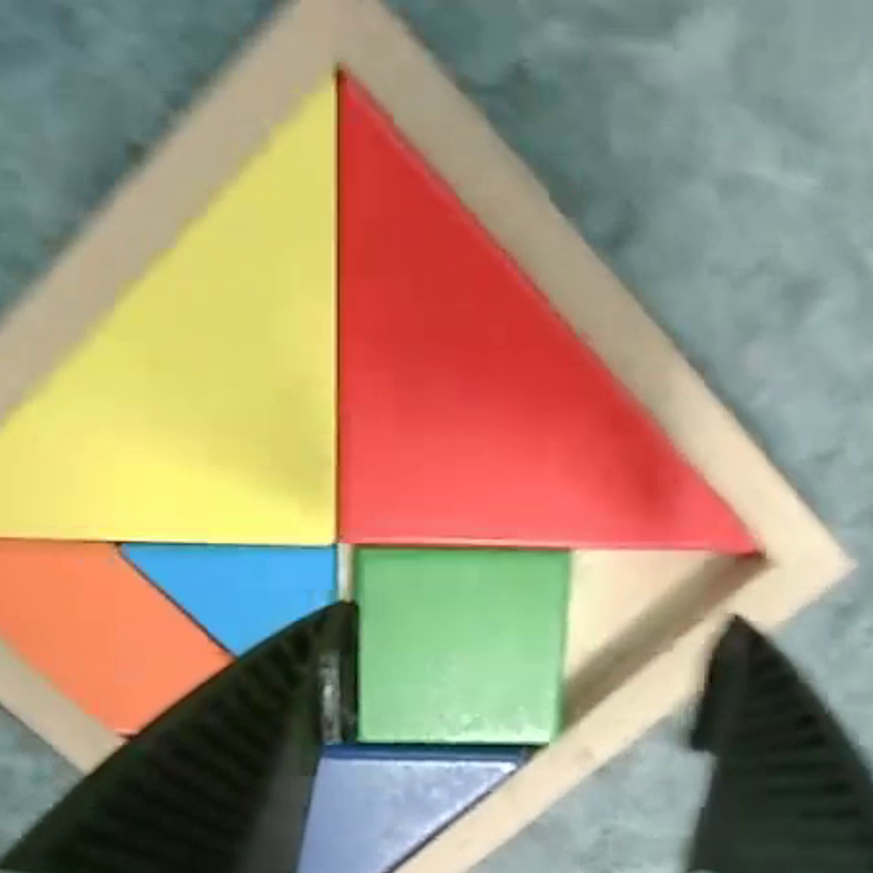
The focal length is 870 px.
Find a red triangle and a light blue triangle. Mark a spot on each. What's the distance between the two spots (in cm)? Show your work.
Red triangle: at (484, 388), depth ≈ 13.4 cm
Light blue triangle: at (237, 584), depth ≈ 14.2 cm
Gap in the image plane ≈ 5.0 cm
Depth gap = 14.2 - 13.4 = 0.8 cm
Total distance = √(gap in the image plane² + depth gap²) = √(5.0² + 0.8²) = 5.1 cm
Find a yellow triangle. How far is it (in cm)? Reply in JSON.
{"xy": [193, 396], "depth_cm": 13.4}
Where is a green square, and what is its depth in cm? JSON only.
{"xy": [462, 643], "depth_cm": 14.4}
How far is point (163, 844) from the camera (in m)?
0.082
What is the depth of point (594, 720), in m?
0.152
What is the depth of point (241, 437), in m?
0.135
